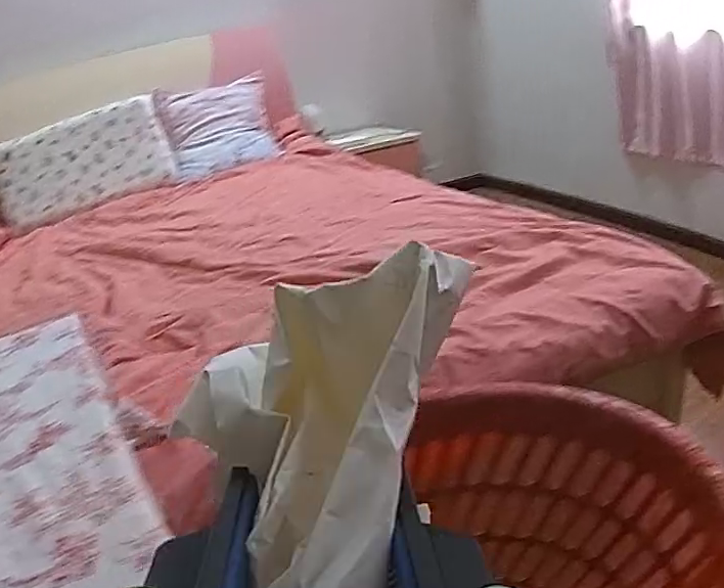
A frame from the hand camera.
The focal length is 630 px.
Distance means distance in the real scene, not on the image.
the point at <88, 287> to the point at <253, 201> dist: 0.64 meters
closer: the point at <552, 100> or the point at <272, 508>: the point at <272, 508>
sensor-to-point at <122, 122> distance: 2.19 meters
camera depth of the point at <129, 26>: 2.29 meters
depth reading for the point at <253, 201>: 1.90 meters
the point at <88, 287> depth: 1.41 meters
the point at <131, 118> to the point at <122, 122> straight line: 0.04 meters
